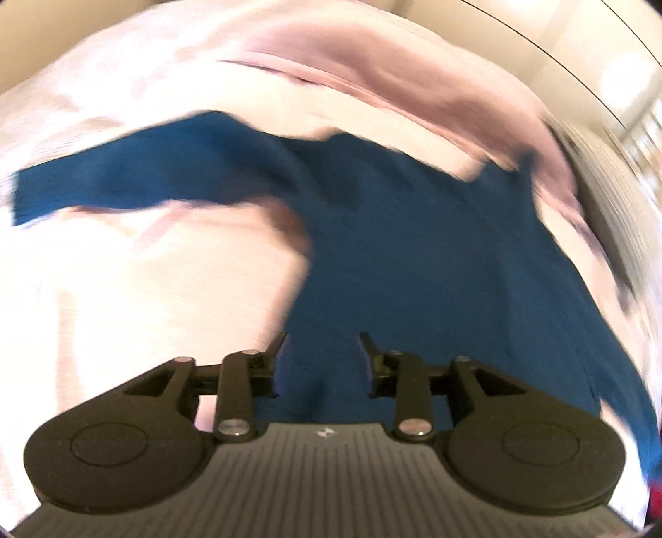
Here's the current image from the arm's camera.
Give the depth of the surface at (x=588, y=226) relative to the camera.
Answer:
43.8 cm
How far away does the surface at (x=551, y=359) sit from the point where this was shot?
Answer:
28.7 cm
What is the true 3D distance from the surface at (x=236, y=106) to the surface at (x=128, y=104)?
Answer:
15.5 cm
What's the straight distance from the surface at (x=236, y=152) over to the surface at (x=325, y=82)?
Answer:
23.1 cm
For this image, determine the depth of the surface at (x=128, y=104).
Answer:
30.8 cm
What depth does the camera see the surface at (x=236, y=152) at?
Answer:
30.0 cm
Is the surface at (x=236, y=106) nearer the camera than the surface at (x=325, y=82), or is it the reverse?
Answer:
the surface at (x=236, y=106)
